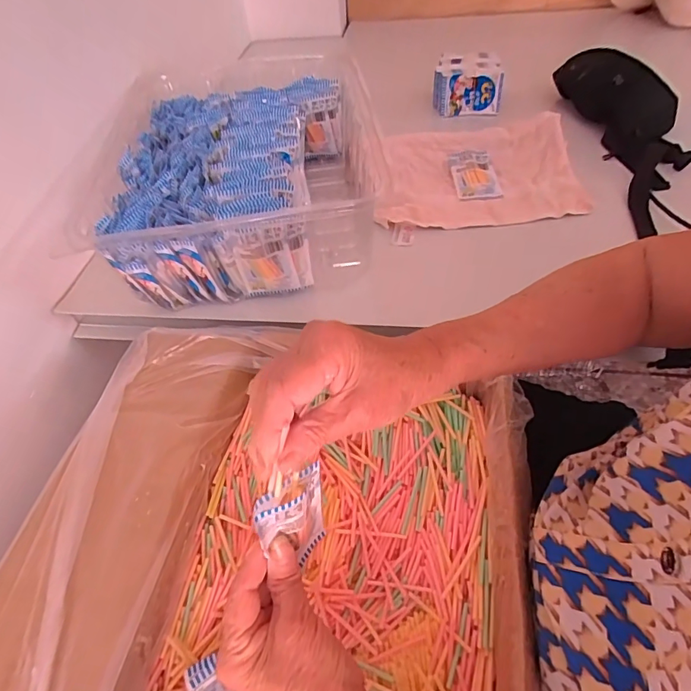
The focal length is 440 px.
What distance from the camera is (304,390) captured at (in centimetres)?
23.7

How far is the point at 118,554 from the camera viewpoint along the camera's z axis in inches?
12.88

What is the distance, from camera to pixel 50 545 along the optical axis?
0.346 meters

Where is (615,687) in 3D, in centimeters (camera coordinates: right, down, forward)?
(15.3, 19.4, 24.9)

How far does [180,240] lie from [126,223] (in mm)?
80

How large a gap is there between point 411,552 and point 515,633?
0.113 meters

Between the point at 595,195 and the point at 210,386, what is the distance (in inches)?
22.48

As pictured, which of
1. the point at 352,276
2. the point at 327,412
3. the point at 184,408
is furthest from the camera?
the point at 352,276

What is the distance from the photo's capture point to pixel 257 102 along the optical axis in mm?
686

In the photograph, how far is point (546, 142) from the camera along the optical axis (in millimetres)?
666

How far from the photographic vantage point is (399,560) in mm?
400

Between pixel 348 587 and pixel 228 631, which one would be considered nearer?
pixel 228 631

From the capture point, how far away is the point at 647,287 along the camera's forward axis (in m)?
0.317

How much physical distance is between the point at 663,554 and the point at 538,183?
53.2cm

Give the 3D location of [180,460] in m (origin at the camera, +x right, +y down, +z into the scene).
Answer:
(-0.143, 0.100, 0.379)

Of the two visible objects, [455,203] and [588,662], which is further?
[455,203]

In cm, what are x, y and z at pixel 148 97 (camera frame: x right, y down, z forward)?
(-30.8, -38.7, 68.2)

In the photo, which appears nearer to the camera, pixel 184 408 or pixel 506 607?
pixel 506 607

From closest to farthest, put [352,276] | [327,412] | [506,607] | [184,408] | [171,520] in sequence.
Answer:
1. [327,412]
2. [506,607]
3. [171,520]
4. [184,408]
5. [352,276]

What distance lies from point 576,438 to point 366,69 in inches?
48.07

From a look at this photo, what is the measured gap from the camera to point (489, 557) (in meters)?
0.378

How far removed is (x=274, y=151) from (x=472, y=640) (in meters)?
0.599

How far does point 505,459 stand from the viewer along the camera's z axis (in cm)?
37.7
